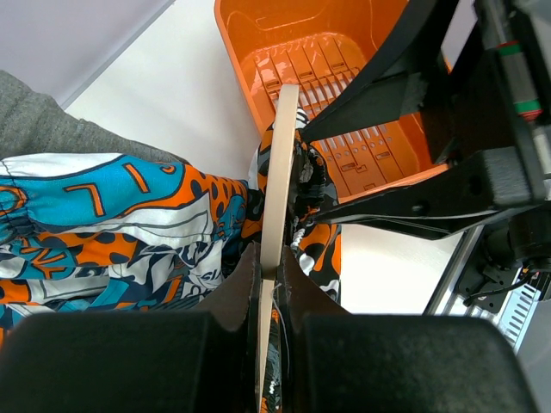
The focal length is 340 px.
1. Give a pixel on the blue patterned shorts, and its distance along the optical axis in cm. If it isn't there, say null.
(95, 215), 16.3 cm
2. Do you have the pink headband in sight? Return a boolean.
false
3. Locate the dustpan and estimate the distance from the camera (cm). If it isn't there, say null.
null
